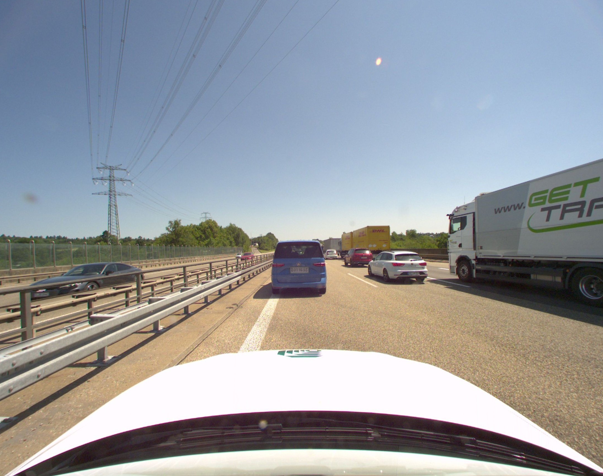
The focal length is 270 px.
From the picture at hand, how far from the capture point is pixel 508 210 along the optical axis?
31.6 feet

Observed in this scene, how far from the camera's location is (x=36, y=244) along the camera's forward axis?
955 inches

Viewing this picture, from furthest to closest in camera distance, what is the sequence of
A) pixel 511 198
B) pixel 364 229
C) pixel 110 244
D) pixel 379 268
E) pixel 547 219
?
1. pixel 110 244
2. pixel 364 229
3. pixel 379 268
4. pixel 511 198
5. pixel 547 219

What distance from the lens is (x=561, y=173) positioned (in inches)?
304

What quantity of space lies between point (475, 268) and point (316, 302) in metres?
7.81

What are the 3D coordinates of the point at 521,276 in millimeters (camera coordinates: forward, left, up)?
(10281, -8263, -1439)

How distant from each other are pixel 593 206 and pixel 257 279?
38.4 ft

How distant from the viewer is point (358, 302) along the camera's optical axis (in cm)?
754

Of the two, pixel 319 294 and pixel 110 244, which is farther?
pixel 110 244

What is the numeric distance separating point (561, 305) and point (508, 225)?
3.29 meters

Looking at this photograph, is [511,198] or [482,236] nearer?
[511,198]

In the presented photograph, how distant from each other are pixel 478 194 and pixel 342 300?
7.68m

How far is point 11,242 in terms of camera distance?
2213cm

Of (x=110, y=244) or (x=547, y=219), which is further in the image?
(x=110, y=244)

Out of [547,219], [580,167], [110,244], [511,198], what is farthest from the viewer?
[110,244]

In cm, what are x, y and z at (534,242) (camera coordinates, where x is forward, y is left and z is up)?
(854, -726, -15)

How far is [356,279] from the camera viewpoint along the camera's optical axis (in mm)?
13146

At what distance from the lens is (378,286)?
10.8m

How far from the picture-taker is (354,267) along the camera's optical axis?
2200 centimetres

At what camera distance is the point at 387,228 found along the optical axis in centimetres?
2998

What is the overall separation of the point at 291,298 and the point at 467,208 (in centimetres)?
906

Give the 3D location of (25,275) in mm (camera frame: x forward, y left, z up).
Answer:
(22961, 24277, -3246)

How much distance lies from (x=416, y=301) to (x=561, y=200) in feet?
16.3
